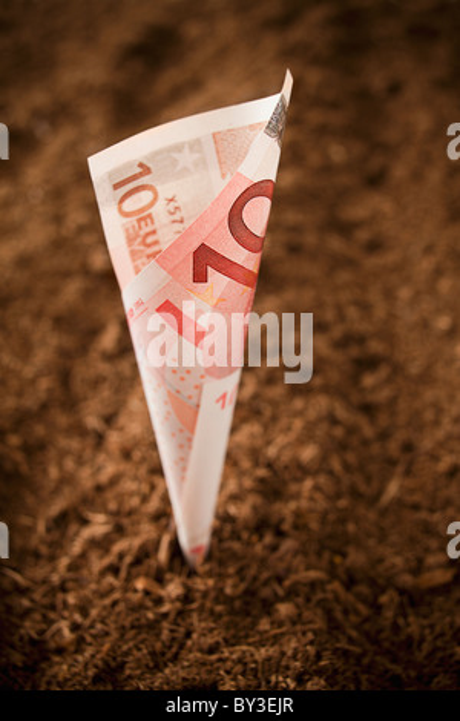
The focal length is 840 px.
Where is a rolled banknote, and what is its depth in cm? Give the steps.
Location: (190, 279)
Edge pixels: (186, 556), (195, 118)
Apparent size = √((195 - 186)² + (556 - 118)²) = 438 px
Physical size ≈ 11.3 cm
Depth = focal length · physical size / apparent size = 840 · 11.3 / 438 = 21.7 cm
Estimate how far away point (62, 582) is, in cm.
30.5
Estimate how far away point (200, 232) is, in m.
0.21
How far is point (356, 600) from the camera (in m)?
0.30
